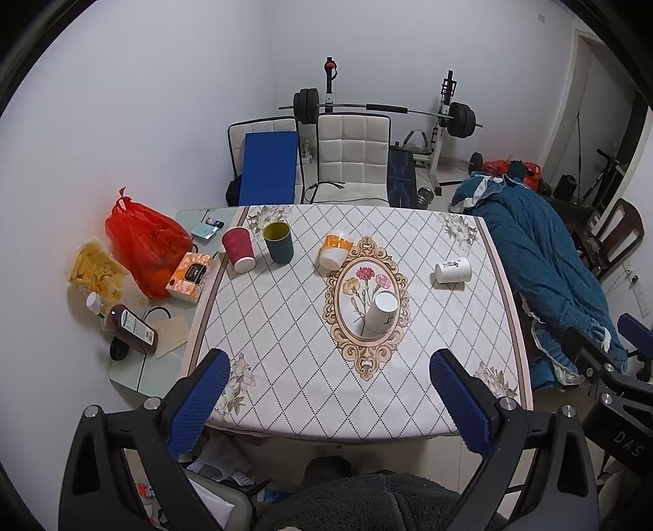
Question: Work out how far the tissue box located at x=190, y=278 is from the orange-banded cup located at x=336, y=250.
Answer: Around 41.0 centimetres.

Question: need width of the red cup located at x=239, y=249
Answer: That'd be about 7.6 centimetres.

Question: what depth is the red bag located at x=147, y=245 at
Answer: 57.3 centimetres from the camera.

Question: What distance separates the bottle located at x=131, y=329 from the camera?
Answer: Close to 45.5 centimetres.

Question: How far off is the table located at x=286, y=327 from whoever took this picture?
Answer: Somewhere near 59.0 centimetres.

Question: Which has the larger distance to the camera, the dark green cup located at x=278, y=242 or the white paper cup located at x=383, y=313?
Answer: The dark green cup is further away.

